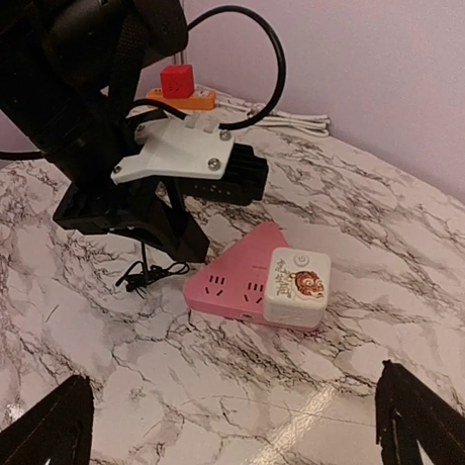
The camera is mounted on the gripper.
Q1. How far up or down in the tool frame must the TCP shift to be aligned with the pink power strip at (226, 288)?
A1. 0.135 metres down

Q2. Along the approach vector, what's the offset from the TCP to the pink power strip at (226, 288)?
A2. about 0.232 metres

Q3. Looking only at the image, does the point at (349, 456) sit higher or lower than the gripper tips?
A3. lower

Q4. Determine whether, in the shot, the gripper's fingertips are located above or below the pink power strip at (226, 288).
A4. below

